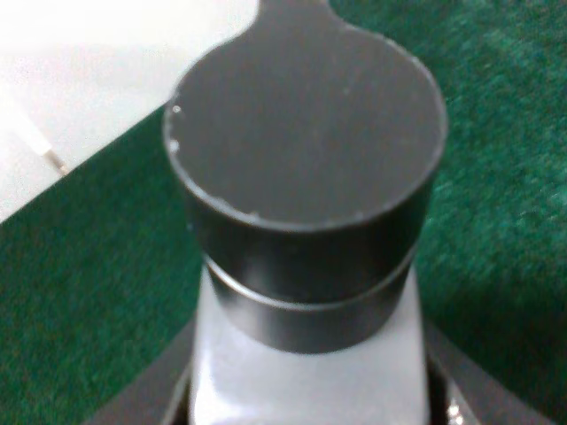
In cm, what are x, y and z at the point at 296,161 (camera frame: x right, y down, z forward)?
(0.1, -0.7, 7.0)

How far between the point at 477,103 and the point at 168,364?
0.217 m

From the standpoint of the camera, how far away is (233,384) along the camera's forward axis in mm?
94

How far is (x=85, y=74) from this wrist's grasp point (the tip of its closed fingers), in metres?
0.253

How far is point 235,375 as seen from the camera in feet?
0.312

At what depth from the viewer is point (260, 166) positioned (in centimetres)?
6.9

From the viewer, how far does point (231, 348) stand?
97 millimetres

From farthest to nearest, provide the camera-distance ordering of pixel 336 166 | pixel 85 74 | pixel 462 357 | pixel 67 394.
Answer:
pixel 85 74 → pixel 67 394 → pixel 462 357 → pixel 336 166

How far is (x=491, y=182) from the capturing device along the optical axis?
9.09 inches

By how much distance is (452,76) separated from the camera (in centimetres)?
28.4

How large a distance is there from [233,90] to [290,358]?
0.049 m

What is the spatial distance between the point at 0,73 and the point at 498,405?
0.968ft

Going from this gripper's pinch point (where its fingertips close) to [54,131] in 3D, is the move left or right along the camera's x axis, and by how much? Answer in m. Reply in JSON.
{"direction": "left", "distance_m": 0.142}

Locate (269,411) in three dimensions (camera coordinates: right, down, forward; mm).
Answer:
(-3, 34, 93)

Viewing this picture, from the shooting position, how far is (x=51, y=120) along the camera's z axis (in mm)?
319

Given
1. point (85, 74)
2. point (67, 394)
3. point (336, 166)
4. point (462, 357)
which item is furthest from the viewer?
point (85, 74)

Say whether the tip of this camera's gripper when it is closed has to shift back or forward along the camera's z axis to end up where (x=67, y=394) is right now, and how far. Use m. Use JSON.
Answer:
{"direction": "forward", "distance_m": 0.086}

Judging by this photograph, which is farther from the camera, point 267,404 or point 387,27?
point 387,27

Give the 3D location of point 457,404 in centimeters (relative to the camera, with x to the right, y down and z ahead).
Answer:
(3.1, 3.5, 10.0)

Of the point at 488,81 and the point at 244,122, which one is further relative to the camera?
the point at 488,81

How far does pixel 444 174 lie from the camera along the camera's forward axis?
24.0 centimetres

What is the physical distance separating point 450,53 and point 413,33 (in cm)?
3.1

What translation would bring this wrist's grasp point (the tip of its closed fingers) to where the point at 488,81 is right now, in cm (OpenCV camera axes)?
(9.8, -9.8, 15.2)

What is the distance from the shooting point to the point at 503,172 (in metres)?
0.234
